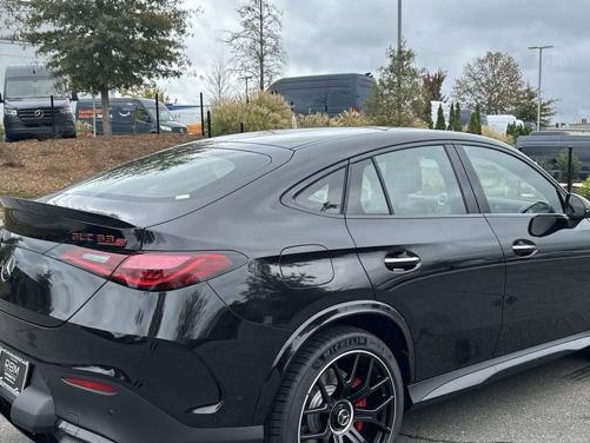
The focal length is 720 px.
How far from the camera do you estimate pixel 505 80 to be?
6179 centimetres

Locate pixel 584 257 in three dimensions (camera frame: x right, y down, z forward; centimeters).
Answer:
(173, 21, 423)

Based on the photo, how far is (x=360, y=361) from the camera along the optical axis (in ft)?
10.1

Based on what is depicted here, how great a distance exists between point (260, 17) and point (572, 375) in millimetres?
22698

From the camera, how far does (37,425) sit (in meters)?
2.73

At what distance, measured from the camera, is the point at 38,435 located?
286 cm

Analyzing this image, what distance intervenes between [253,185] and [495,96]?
205 ft

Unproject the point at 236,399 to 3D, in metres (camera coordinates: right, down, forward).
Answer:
(-0.22, 0.67, 2.68)

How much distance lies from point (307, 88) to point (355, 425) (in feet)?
83.7

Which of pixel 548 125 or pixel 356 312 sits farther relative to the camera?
pixel 548 125

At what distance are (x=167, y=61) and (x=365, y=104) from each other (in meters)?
6.19

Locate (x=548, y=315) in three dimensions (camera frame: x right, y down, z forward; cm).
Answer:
(143, 53, 401)

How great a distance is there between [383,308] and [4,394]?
5.37 feet

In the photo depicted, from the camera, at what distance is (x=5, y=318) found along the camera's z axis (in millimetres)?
3011

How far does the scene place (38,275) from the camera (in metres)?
2.87

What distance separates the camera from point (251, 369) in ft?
8.85

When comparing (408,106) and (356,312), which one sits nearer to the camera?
(356,312)

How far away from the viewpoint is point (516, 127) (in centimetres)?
3588

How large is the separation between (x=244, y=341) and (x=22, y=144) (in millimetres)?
18438

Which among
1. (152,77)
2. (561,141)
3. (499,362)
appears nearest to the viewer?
(499,362)

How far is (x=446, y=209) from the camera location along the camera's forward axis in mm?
3629

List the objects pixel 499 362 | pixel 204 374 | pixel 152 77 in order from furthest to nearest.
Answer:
pixel 152 77, pixel 499 362, pixel 204 374
